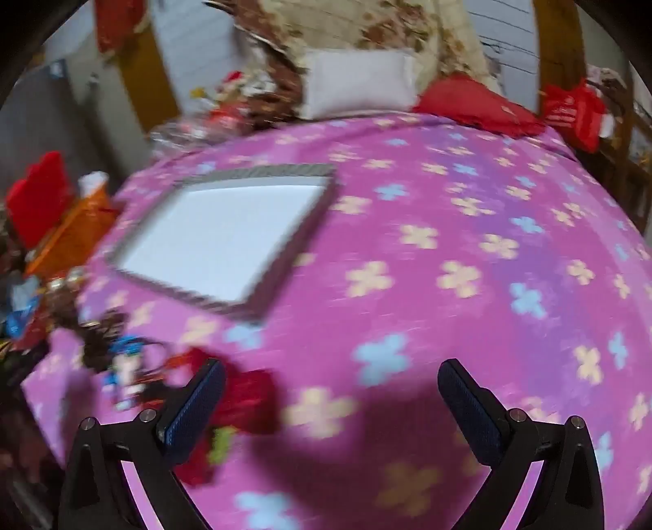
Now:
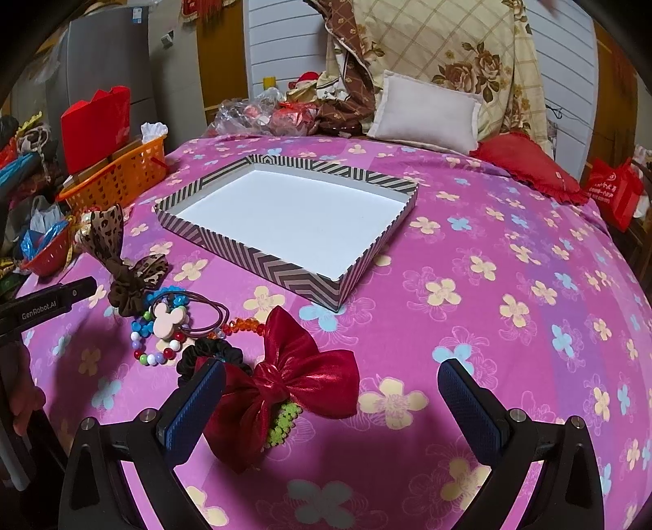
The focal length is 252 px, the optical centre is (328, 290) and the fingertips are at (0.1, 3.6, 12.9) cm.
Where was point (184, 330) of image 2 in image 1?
[142, 374]
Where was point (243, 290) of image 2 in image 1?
[183, 324]
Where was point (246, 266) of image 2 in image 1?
[180, 301]
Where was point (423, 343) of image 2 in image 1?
[346, 343]
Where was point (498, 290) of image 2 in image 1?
[439, 258]
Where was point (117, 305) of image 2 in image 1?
[89, 366]
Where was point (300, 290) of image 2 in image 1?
[222, 314]
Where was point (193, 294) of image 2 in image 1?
[145, 338]
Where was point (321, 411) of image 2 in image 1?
[250, 430]
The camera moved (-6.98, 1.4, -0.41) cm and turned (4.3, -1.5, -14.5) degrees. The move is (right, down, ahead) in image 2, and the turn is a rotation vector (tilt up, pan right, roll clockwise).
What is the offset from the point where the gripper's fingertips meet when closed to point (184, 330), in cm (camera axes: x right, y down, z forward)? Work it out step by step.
In image 1: (142, 374)
Lens distortion: too large to triangulate
Depth by eye ≈ 19.0 cm
Right of the camera ≈ -12.3 cm
Down from the camera ≈ 3.4 cm
From the fingertips = (right, down, depth) - fingertips = (-12.3, 3.4, 19.0) - (0.1, 3.6, 12.9) = (-12.4, -0.2, 6.1) cm
If I closed now, would that point be between the fingertips? no
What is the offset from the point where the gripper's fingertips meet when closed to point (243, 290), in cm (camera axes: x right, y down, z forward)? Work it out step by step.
In image 1: (183, 324)
Lens distortion: too large to triangulate
Depth by eye ≈ 23.3 cm
Right of the camera ≈ -8.1 cm
Down from the camera ≈ 0.1 cm
From the fingertips = (right, down, depth) - fingertips = (-8.1, 0.1, 23.3) - (0.1, 3.6, 12.9) = (-8.2, -3.5, 10.4) cm
If I closed now, would that point be between the fingertips? no
